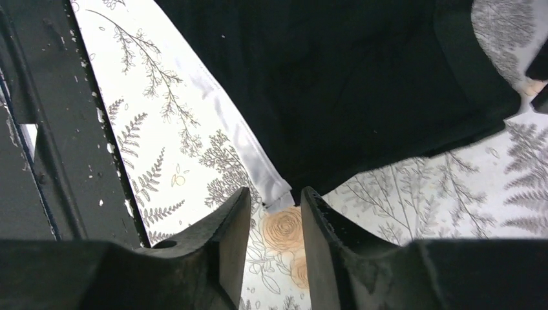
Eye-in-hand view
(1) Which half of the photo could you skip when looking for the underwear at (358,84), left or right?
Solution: Left.
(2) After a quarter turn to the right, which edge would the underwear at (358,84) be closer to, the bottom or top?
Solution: Bottom.
